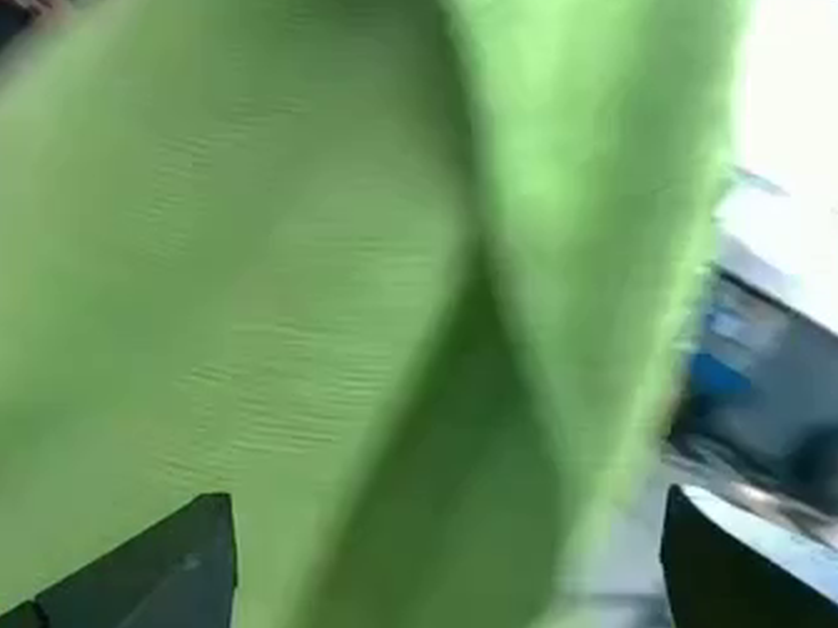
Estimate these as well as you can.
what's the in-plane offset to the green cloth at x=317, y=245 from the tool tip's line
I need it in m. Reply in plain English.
The in-plane displacement between the gripper axis and the green cloth at x=317, y=245 amounts to 0.022 meters left and 0.031 meters up.
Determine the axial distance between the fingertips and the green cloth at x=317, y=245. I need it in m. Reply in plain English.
The approach depth from the fingertips to the green cloth at x=317, y=245 is about 0.043 meters.
